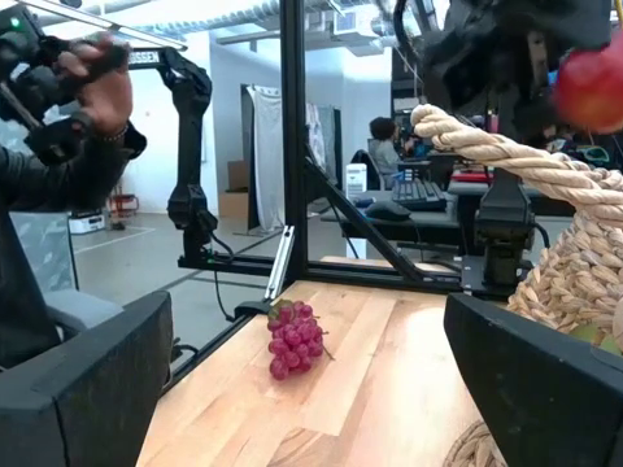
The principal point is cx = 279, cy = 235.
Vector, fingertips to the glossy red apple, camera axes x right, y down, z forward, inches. (8.2, -4.7, 6.2)
